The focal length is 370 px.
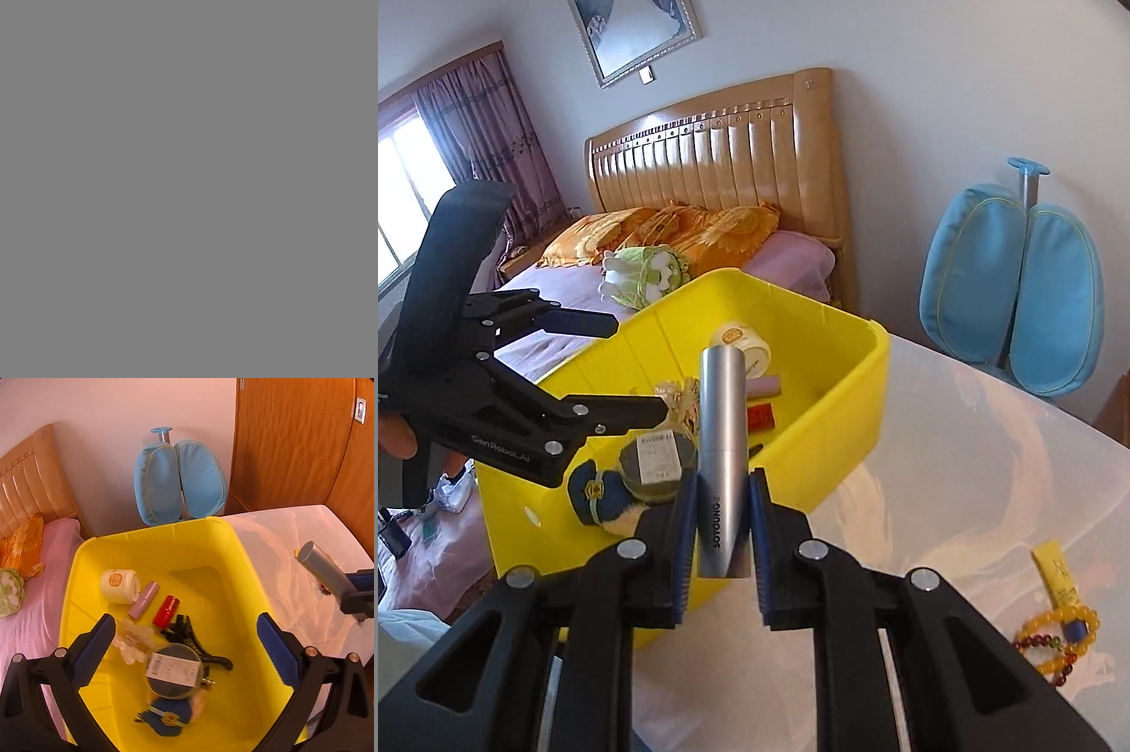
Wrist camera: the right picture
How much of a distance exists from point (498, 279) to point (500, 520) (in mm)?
2983

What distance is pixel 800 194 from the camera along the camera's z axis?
1.10 metres

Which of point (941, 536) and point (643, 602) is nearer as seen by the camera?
point (643, 602)

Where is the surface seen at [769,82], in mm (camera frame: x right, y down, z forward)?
(73, -962, 917)

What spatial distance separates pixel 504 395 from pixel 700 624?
231 mm

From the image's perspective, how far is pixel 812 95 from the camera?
0.85m

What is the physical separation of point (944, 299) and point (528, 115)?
11.162 ft

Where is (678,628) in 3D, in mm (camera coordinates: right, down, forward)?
(-57, 205, 241)

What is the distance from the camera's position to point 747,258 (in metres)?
1.13

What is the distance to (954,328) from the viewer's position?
711 millimetres

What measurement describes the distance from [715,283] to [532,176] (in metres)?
3.17

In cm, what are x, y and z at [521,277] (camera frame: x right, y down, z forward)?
(-136.8, -60.0, 180.8)

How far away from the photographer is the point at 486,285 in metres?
2.36

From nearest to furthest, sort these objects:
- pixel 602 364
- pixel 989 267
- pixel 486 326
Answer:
pixel 486 326 < pixel 602 364 < pixel 989 267

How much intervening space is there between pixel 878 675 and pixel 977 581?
10.37 inches

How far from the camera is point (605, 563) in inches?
2.74

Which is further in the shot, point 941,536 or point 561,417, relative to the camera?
point 941,536

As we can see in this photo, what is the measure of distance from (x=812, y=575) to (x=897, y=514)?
0.816ft

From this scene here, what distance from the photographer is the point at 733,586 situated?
10.39 inches

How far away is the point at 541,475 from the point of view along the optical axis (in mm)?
119

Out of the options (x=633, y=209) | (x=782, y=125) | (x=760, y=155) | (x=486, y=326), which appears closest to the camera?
(x=486, y=326)

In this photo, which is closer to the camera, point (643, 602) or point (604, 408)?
point (643, 602)

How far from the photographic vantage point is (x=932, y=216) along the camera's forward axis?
96.4 centimetres
